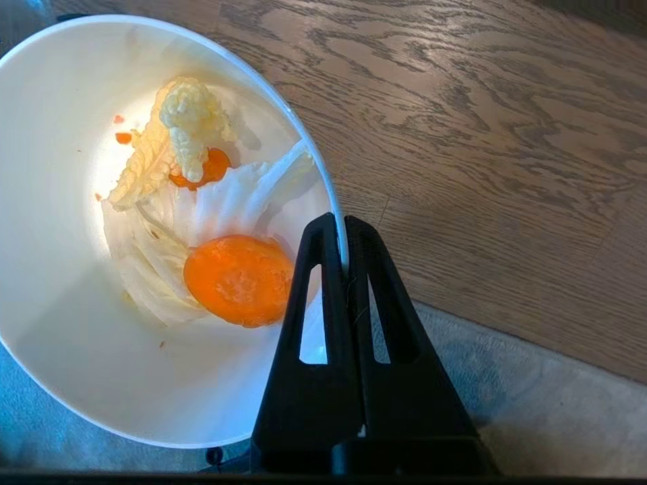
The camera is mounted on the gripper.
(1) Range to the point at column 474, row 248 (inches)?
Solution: ~25.0 inches
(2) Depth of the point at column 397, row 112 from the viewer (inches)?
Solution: ~23.1 inches
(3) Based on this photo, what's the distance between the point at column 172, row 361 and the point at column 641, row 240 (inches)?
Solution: ~26.5 inches
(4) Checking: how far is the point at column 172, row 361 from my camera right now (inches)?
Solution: ~6.2 inches
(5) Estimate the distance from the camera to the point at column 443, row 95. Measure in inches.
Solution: ~22.6 inches
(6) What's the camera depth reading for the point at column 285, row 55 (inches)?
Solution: ~22.7 inches
